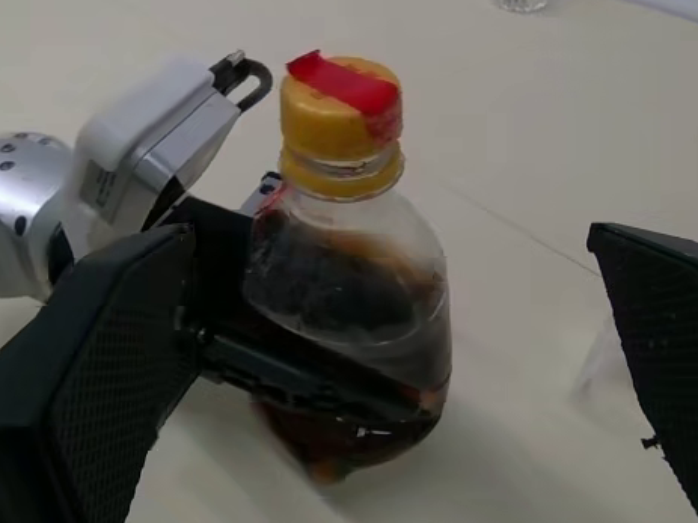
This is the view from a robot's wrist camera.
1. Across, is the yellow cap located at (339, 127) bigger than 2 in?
no
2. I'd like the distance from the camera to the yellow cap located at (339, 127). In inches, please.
~5.0 in
